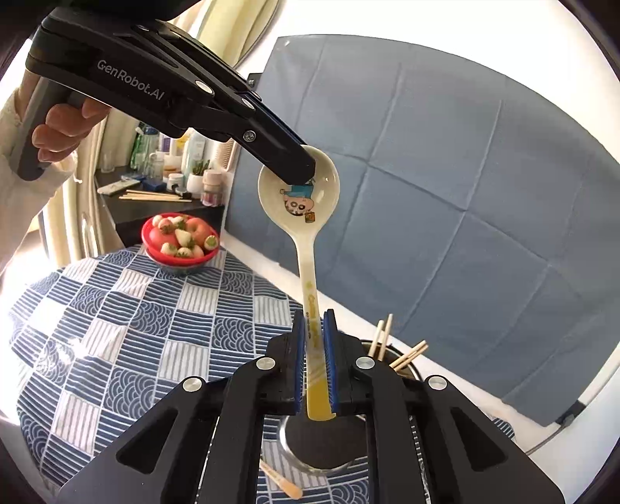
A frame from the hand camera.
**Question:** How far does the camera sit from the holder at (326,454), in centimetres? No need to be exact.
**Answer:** Its depth is about 19 centimetres.

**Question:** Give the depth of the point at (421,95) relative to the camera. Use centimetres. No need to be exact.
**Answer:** Roughly 33 centimetres from the viewpoint.

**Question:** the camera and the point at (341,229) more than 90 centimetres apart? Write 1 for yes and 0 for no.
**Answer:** 0

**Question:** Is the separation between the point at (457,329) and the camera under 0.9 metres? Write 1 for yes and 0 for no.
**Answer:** 1

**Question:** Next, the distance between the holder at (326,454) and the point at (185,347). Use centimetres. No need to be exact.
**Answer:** ~26 centimetres

